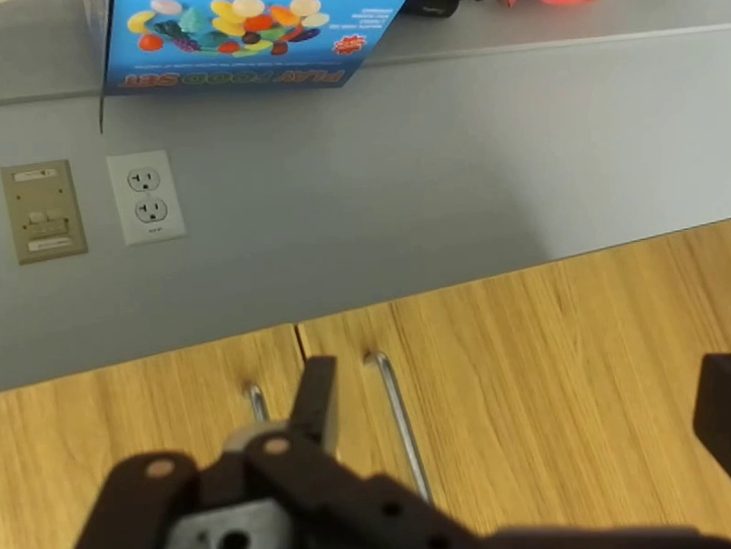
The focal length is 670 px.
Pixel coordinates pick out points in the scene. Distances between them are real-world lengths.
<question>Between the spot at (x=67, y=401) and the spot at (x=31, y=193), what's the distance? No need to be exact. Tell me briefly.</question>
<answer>48 centimetres or so.</answer>
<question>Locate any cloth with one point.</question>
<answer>I can't find the cloth in this picture.</answer>
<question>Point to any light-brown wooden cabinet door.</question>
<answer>(x=591, y=358)</answer>
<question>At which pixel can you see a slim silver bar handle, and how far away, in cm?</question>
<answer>(x=402, y=424), 41 centimetres</answer>
